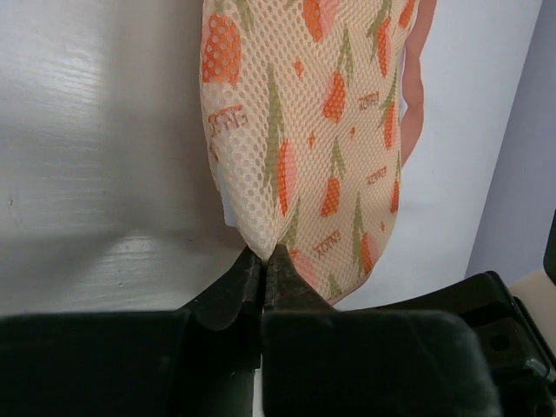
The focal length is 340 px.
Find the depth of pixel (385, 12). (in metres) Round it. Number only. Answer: 0.20
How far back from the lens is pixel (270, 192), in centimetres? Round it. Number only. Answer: 13
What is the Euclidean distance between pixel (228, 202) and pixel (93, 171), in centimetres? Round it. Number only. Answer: 6
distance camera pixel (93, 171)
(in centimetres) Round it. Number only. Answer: 13
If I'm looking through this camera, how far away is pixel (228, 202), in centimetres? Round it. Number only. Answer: 13
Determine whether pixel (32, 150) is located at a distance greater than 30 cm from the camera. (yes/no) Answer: no
